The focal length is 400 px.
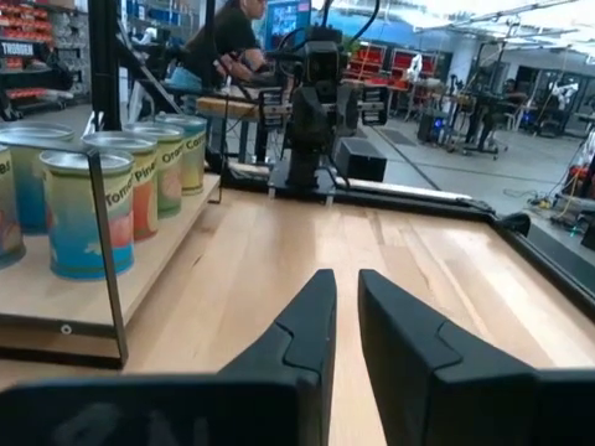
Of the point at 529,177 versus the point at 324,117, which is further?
the point at 529,177

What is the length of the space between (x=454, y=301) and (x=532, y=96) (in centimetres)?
541.1

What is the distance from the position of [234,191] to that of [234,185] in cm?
3.3

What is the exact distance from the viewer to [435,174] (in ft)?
13.589

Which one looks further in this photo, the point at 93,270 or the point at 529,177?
the point at 529,177

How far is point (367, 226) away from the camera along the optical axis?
2.197 ft

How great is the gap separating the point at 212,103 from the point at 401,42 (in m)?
3.514

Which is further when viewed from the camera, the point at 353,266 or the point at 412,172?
the point at 412,172

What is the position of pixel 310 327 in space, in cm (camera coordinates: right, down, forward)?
(0.2, 1.8, 7.0)

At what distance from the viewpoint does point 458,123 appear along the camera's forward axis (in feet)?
16.717

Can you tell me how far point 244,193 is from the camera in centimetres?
74.0

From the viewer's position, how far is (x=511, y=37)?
15.010ft

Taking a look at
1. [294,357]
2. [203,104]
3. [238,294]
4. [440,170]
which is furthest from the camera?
[440,170]

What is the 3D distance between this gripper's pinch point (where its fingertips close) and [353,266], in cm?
42.4

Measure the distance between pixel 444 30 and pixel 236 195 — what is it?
15.955 ft

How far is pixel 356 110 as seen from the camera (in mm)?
551

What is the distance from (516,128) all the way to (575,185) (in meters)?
1.628

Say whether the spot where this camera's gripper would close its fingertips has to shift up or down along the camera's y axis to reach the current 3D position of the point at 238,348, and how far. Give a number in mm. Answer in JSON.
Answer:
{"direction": "down", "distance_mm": 90}

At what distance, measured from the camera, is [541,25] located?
14.667 feet

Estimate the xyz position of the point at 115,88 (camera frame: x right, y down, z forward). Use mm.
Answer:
(-305, -227, 686)

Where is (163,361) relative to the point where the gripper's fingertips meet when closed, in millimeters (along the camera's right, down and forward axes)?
(-122, 91, 215)

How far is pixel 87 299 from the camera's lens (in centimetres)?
31.4

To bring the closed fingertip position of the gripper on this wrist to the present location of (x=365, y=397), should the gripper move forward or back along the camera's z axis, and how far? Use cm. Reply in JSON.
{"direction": "forward", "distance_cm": 20.7}

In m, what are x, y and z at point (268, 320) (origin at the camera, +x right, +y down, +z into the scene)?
(-0.028, 0.094, 0.393)

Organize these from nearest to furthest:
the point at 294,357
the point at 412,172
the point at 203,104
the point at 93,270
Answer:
the point at 294,357 → the point at 93,270 → the point at 203,104 → the point at 412,172

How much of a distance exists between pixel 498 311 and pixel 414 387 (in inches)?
18.25

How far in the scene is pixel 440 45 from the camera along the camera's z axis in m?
4.697
